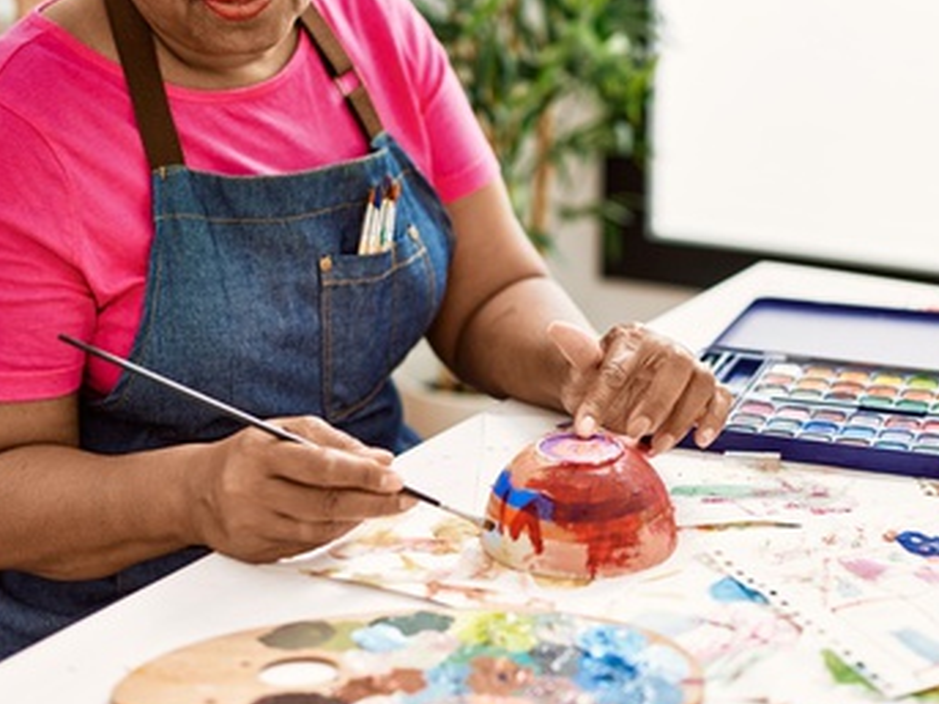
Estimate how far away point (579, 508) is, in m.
1.12
